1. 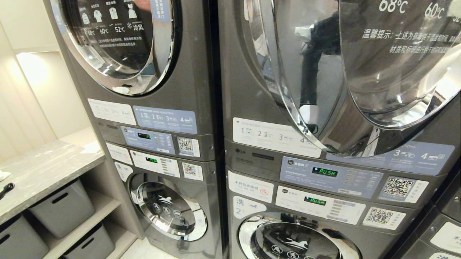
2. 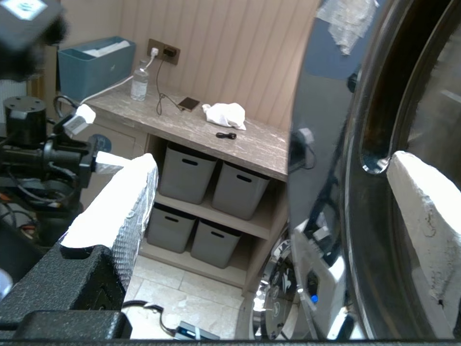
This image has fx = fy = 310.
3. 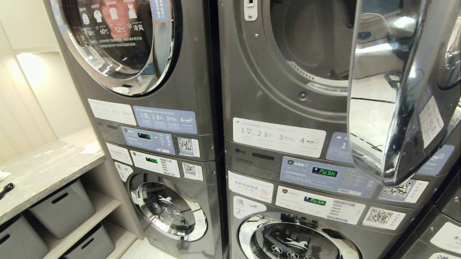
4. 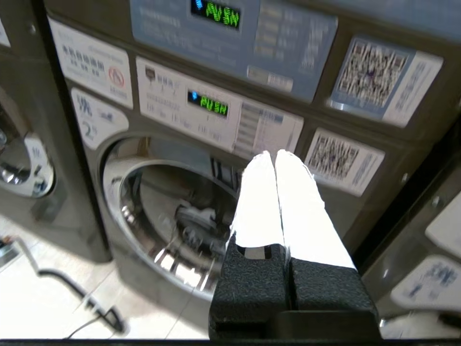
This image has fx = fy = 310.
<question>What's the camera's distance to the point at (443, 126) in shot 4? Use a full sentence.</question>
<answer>In camera coordinates, the point at (443, 126) in shot 4 has a depth of 0.38 meters.</answer>
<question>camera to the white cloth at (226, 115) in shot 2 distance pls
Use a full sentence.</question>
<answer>The white cloth at (226, 115) in shot 2 appears at a camera distance of 1.59 meters.</answer>
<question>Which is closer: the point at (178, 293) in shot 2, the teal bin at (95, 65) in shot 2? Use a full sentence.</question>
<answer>Between the point at (178, 293) in shot 2 and the teal bin at (95, 65) in shot 2, the lens is nearest to the teal bin at (95, 65) in shot 2.</answer>
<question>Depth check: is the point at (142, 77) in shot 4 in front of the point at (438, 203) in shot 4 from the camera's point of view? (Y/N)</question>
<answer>N</answer>
